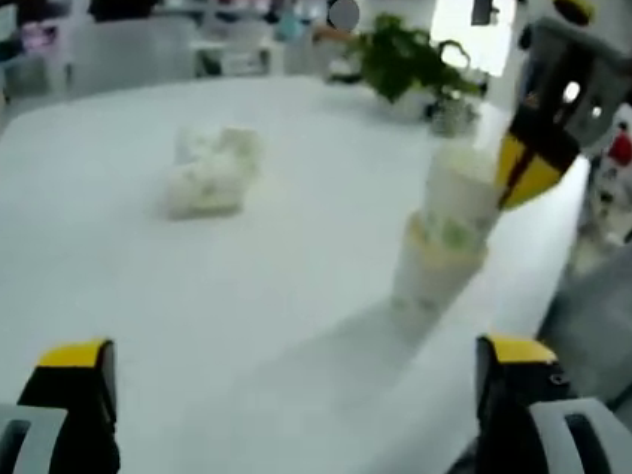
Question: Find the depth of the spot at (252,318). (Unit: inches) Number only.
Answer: 10.3

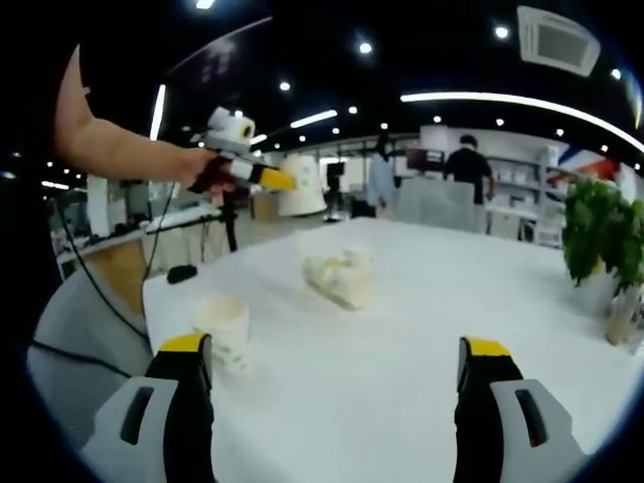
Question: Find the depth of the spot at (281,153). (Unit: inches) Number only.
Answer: 210.1

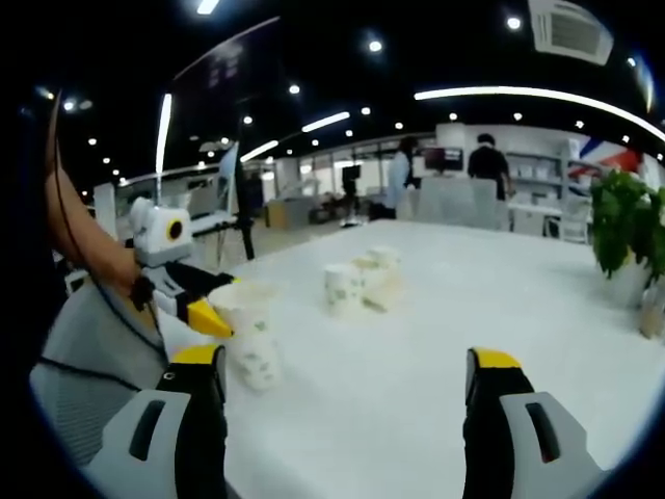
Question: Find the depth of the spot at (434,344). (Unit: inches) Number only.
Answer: 10.5

